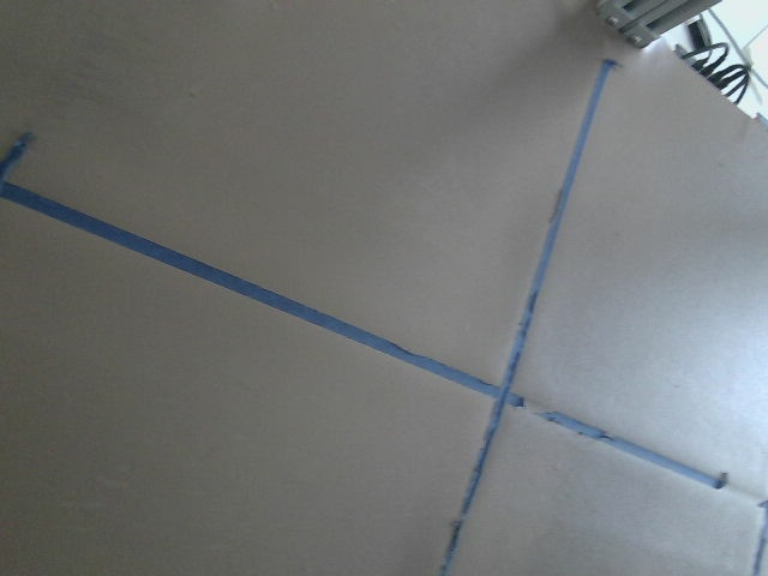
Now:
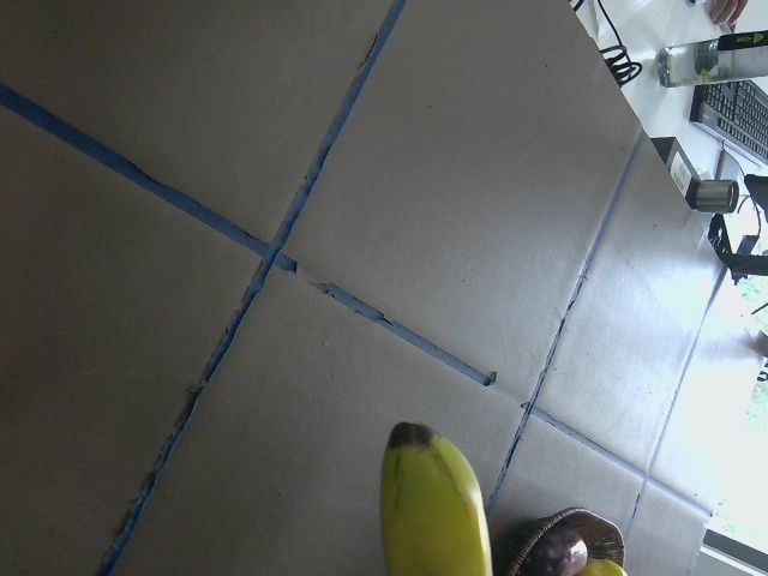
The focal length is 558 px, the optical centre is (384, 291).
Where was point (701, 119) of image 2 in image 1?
out of view
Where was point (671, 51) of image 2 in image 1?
out of view
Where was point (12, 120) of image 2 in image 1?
[314, 331]
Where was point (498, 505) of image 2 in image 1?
out of view
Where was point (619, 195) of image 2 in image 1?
out of view
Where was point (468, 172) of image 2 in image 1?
[663, 283]
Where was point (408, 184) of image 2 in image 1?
[609, 308]
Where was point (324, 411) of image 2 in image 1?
[565, 531]
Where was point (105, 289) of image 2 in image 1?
[383, 447]
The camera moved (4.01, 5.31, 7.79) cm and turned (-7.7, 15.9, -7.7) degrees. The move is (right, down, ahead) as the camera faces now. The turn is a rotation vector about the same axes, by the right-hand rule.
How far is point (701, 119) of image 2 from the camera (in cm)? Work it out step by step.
Match in image 1: out of view, so can't triangulate
Depth: about 106.0 cm
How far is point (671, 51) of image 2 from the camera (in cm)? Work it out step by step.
Match in image 1: out of view, so can't triangulate
Depth: about 93.7 cm
